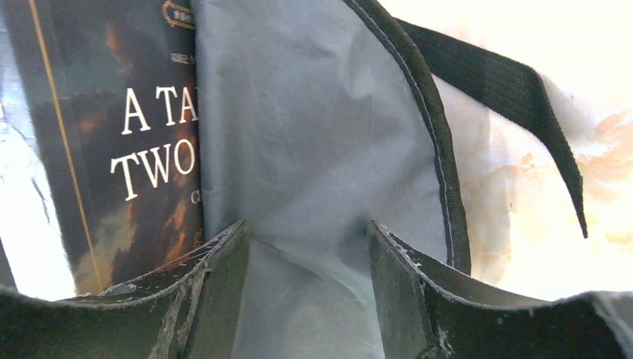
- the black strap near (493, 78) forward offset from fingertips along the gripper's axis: 7.3 cm.
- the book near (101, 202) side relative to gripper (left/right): Left.
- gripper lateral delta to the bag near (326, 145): Right by 0.8 cm.
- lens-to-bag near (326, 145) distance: 14.1 cm.
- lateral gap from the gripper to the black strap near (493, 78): Right by 10.0 cm.
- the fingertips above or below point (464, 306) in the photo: Above.
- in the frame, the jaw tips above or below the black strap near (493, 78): Below.
